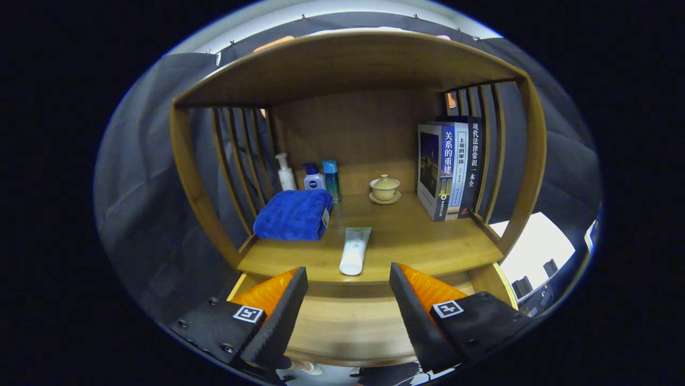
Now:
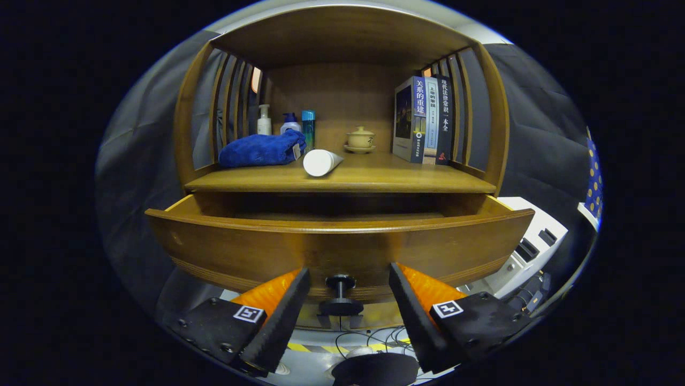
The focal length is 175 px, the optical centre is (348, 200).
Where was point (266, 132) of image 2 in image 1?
[291, 186]
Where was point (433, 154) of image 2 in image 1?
[456, 211]
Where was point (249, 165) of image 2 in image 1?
[286, 240]
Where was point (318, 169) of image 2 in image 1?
[353, 267]
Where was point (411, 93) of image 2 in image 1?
[438, 146]
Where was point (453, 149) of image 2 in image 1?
[477, 200]
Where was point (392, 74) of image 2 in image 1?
[411, 103]
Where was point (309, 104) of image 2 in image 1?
[327, 145]
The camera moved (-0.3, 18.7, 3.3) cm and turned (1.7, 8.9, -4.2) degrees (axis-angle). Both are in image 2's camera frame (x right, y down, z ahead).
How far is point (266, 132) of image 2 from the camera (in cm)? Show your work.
In image 1: (291, 186)
Lens distortion: too large to triangulate
Depth ≈ 48.5 cm
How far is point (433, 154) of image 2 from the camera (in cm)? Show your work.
In image 1: (456, 211)
Lens distortion: too large to triangulate
Depth ≈ 38.2 cm
